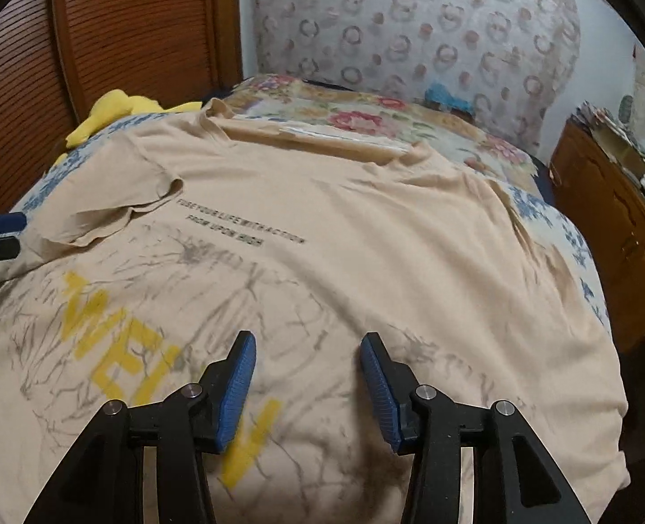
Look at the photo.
> distance camera the surface at (x=317, y=233)
Give it in m.
I'd say 0.172 m.
> The surface at (x=175, y=289) and the T-shirt at (x=360, y=257): distance, in m?
About 0.108 m, straight-line.
> What's the camera's distance to the T-shirt at (x=360, y=257), in m?
Estimated at 0.160 m.
> What distance separates the surface at (x=490, y=328) from the surface at (x=372, y=434), in m?
Straight line: 0.086 m.
> Tell me how far into the scene the surface at (x=372, y=434) sits, measured from the camera. Give it in m.
Looks like 0.098 m.
